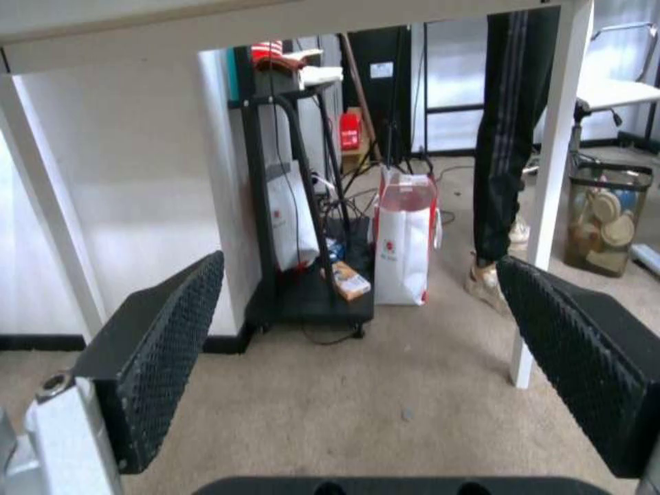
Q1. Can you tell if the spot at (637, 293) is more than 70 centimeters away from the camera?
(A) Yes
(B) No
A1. (A)

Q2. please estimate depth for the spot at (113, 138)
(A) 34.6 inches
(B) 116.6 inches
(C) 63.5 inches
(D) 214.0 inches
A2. (A)

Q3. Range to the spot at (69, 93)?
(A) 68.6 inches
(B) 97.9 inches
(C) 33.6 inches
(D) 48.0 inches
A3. (C)

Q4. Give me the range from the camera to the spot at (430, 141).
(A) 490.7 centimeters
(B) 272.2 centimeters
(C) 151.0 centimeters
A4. (B)

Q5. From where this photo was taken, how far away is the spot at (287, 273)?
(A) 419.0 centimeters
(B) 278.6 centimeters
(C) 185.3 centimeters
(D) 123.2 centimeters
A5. (D)

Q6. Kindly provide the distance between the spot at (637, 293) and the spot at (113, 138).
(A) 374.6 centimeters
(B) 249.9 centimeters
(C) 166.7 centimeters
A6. (C)

